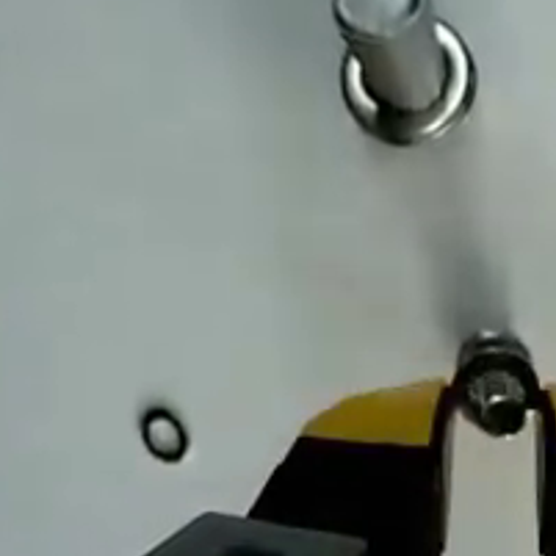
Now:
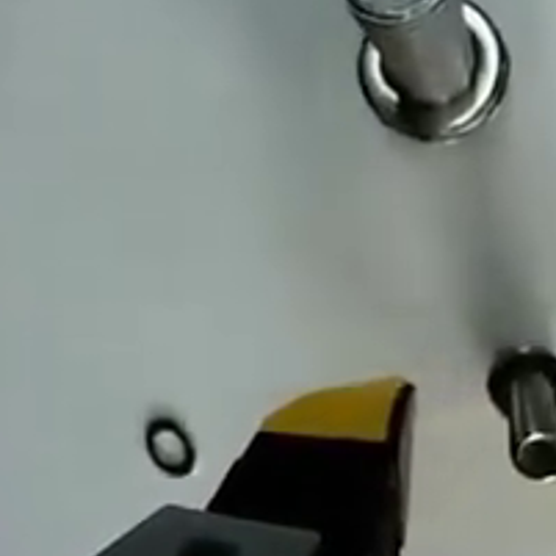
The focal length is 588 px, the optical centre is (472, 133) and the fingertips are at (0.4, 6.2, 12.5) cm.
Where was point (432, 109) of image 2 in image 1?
[408, 116]
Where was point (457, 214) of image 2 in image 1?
[429, 216]
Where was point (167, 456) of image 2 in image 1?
[162, 444]
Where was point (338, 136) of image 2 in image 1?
[318, 143]
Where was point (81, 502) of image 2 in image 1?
[79, 495]
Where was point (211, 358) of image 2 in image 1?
[198, 354]
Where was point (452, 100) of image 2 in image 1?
[426, 108]
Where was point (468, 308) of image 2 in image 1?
[440, 308]
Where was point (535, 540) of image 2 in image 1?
[500, 535]
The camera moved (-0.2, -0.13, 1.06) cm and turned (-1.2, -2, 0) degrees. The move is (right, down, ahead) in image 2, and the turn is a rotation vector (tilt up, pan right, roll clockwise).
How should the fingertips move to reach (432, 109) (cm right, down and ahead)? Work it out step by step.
In image 1: (408, 116)
Lens distortion: small
Without the rotation = (408, 116) rotated by (1.2, 2, 0) degrees = (429, 104)
Disparity in y = 104 - 109 = -5 px, too small to triangulate
Estimated depth ≈ 13.7 cm
Right of the camera = (x - centre x) × depth / focal length = (432 - 472) × 13.7 / 588 = -0.9 cm
Down from the camera = (y - centre y) × depth / focal length = (109 - 133) × 13.7 / 588 = -0.6 cm
From the fingertips = (right, down, depth) - fingertips = (-0.9, -0.6, 13.7) - (0.4, 6.2, 12.5) = (-1.3, -6.8, 1.2) cm
Between the fingers? no
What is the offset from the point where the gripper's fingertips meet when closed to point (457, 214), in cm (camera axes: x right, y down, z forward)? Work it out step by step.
In image 1: (429, 216)
Lens distortion: too large to triangulate
Estimated depth ≈ 15.1 cm
Right of the camera = (x - centre x) × depth / focal length = (457 - 472) × 15.1 / 588 = -0.4 cm
Down from the camera = (y - centre y) × depth / focal length = (214 - 133) × 15.1 / 588 = 2.1 cm
From the fingertips = (right, down, depth) - fingertips = (-0.4, 2.1, 15.1) - (0.4, 6.2, 12.5) = (-0.8, -4.1, 2.6) cm
Between the fingers? no
